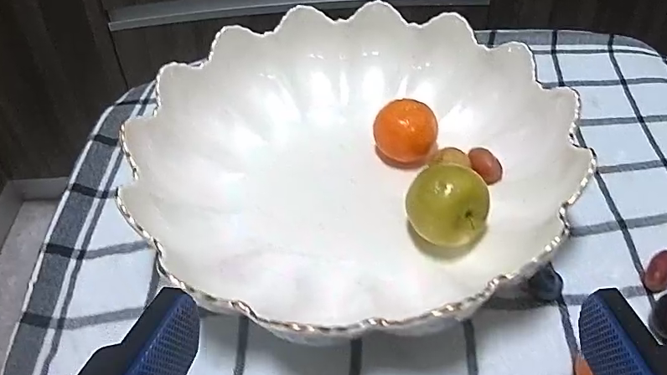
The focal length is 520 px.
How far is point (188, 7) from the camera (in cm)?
69.5
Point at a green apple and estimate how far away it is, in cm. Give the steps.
Location: (447, 197)
Endpoints: (447, 162), (447, 247)
Apparent size = 247 - 162 = 85 px
Physical size ≈ 4.7 cm
Depth = focal length × physical size / apparent size = 520 × 4.7 / 85 = 28.8 cm
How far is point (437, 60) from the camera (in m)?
0.39
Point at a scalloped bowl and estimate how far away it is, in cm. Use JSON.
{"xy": [261, 192], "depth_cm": 33.4}
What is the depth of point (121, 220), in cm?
31.7
